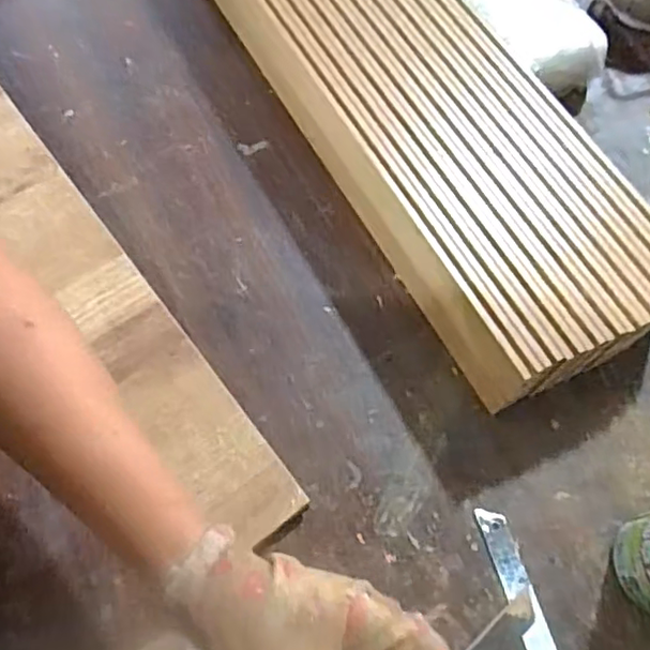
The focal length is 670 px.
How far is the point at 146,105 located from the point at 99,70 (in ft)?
0.20

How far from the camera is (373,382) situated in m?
0.48

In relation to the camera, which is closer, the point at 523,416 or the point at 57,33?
the point at 523,416

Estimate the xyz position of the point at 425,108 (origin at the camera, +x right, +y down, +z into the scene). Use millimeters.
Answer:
(74, -160, 490)

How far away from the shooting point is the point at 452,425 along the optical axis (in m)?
0.47

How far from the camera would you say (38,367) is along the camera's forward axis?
1.045ft

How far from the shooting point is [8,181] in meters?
0.51

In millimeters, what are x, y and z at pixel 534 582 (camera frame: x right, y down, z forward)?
(133, 162, 426)

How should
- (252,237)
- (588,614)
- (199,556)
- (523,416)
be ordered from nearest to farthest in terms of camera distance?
(199,556) < (588,614) < (523,416) < (252,237)

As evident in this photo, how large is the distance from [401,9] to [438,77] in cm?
6.9

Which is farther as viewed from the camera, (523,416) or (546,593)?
(523,416)

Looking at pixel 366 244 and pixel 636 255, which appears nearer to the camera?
pixel 636 255

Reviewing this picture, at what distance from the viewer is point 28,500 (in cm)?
43.8

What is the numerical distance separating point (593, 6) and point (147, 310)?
495 millimetres

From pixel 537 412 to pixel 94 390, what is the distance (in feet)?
0.98

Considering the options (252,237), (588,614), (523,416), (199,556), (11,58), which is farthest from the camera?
(11,58)

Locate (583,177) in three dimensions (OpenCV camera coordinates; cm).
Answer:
(18.1, -10.4, 46.7)

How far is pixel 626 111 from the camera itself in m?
0.58

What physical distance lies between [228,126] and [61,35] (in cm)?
18.9

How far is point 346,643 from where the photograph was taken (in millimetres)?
298

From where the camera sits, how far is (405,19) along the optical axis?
50.9cm

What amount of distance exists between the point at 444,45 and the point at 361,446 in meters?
0.30

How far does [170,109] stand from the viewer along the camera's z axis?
1.879 feet
